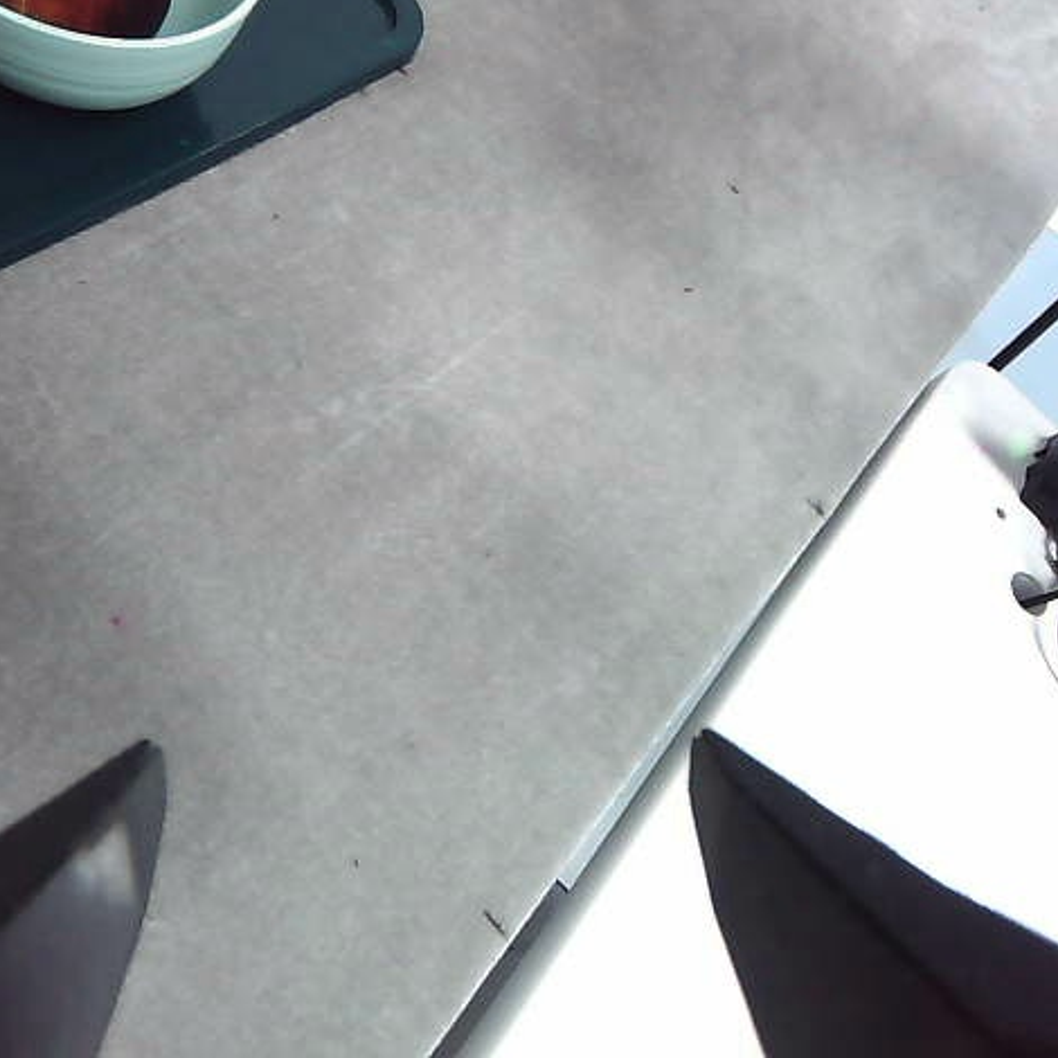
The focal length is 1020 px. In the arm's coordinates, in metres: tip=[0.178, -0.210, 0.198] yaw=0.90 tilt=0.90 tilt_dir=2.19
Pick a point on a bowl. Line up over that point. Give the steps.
Bowl: pixel (70, 68)
Spot straight below the gripper: (211, 935)
Gap right in the picture ≈ -0.074 m
Gap up in the picture ≈ 0.235 m
Picture right, in the arm's axes = (cos(yaw), sin(yaw)) = (cos(0.90), sin(0.90)) = (0.622, 0.783)
Picture up, in the arm's axes = (-sin(yaw), cos(yaw)) = (-0.783, 0.622)
Move = gap right * picture right + gap up * picture up = -0.074 * (0.622, 0.783) + 0.235 * (-0.783, 0.622) = (-0.230, 0.088) m
Goal = tip + move = (0.178, -0.210) + (-0.230, 0.088) = (-0.052, -0.122) m
Length of the move = sqrt((-0.230)^2 + 0.088^2) = 0.246 m
Already lined up (within 0.02 m)? 0.246 >= 0.02, so no
